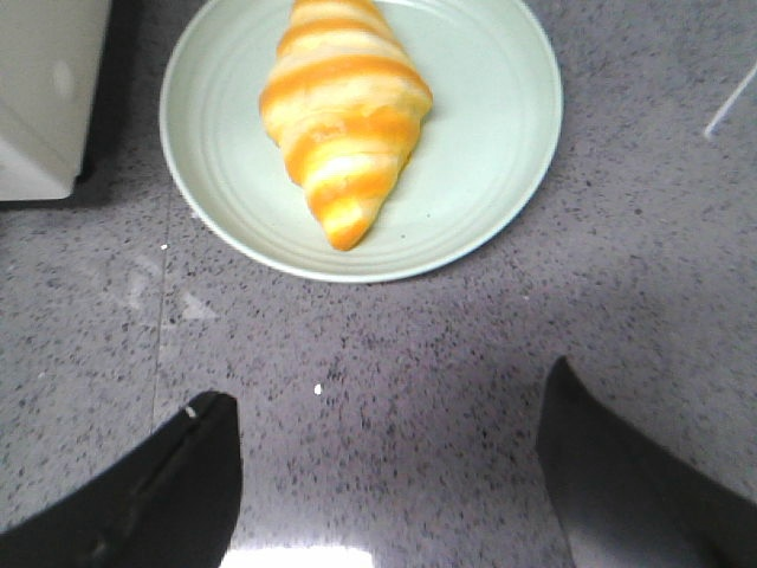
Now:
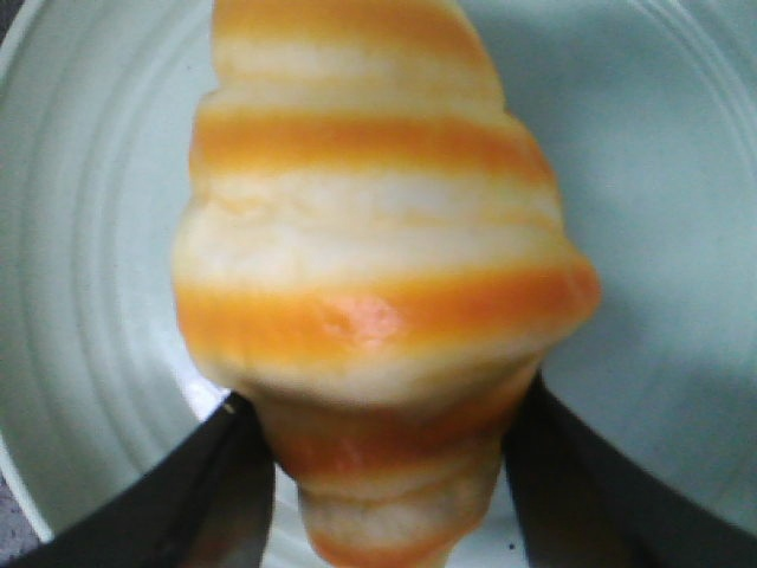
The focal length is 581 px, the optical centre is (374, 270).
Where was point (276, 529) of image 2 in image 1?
[294, 222]
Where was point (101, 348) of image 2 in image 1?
[219, 144]
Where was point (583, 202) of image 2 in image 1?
[438, 90]
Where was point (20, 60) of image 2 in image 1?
[204, 22]
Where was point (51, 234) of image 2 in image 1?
[204, 94]
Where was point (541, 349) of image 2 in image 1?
[404, 98]
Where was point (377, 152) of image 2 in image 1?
[342, 24]
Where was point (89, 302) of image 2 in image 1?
[215, 125]
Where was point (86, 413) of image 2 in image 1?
[211, 166]
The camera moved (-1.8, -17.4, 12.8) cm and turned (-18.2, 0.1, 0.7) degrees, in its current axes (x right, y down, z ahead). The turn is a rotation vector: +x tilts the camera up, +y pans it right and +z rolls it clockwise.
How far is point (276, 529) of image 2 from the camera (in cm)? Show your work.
Same point in image 1: (294, 222)
Lens distortion: small
Without the rotation = (294, 222) rotated by (18.2, -0.1, -0.7) degrees = (285, 25)
Shift in y = 25 - 529 = -504 px
Pixels from centre = 25 - 270 = -245 px
Depth = (focal length * move down - pixels from centre * move ahead) / shift = (581 * (-17.4) - (-245) * 12.8) / (-504) = (-10109.4 - (-3136)) / (-504) = -6973.4 / (-504) = 13.8 cm
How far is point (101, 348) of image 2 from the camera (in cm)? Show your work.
Same point in image 1: (219, 144)
Lens distortion: small
Without the rotation = (219, 144) rotated by (18.2, -0.1, -0.7) degrees = (194, -69)
Shift in y = -69 - 348 = -417 px
Pixels from centre = -69 - 270 = -339 px
Depth = (focal length * move down - pixels from centre * move ahead) / shift = (581 * (-17.4) - (-339) * 12.8) / (-417) = (-10109.4 - (-4339.2)) / (-417) = -5770.2 / (-417) = 13.8 cm
